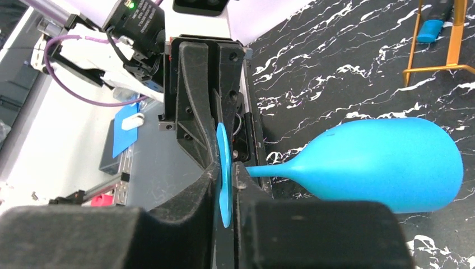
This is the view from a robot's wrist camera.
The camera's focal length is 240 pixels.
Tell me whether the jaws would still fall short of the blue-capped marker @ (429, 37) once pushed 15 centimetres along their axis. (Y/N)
Y.

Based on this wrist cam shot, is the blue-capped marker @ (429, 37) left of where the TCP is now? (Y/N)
N.

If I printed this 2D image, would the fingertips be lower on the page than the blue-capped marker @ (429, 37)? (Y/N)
Y.

